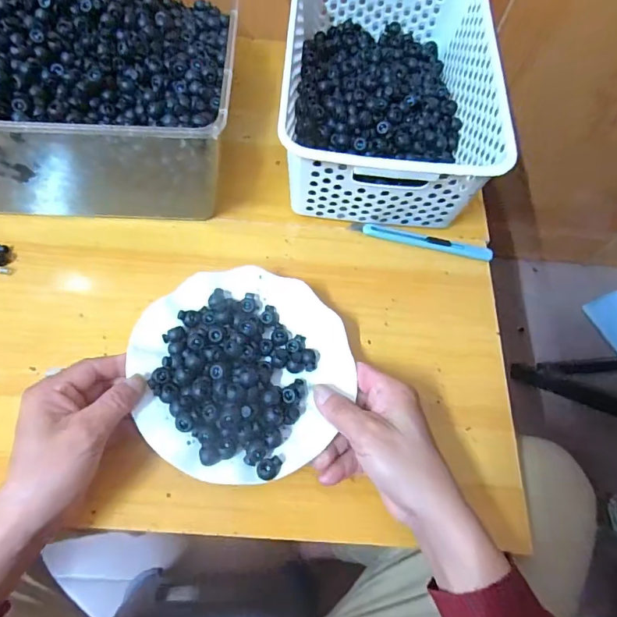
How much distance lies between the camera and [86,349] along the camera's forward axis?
1.372 feet

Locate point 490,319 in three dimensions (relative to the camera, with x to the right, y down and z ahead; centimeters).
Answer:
(17.8, 1.1, 46.1)

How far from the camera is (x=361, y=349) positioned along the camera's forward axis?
1.448 ft

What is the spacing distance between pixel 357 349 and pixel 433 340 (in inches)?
2.91

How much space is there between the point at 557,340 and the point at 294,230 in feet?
2.968

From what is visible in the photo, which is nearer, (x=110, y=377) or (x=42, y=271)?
(x=110, y=377)

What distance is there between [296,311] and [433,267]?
0.525 feet

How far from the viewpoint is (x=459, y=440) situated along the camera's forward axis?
41.5 cm

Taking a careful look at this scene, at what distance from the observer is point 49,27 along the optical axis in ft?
1.444

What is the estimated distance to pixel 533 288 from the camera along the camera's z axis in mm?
1115

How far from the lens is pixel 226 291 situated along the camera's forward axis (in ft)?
1.378

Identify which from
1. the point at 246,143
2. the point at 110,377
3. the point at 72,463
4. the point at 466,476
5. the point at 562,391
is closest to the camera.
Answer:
the point at 72,463

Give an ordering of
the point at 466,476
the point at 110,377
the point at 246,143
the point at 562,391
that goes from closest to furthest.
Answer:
the point at 110,377 < the point at 466,476 < the point at 246,143 < the point at 562,391

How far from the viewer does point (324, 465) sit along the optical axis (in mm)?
363

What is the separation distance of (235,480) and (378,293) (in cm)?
22.5

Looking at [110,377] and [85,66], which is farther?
[85,66]

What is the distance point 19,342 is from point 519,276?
3.269ft

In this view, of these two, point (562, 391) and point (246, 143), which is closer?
point (246, 143)

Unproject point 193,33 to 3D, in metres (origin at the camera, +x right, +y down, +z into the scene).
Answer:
(-0.126, -0.301, 0.495)

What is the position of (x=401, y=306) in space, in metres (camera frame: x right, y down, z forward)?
(0.092, -0.002, 0.462)

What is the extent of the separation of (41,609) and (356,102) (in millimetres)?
563

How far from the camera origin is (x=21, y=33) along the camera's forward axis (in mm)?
431

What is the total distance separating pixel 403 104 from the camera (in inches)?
19.24
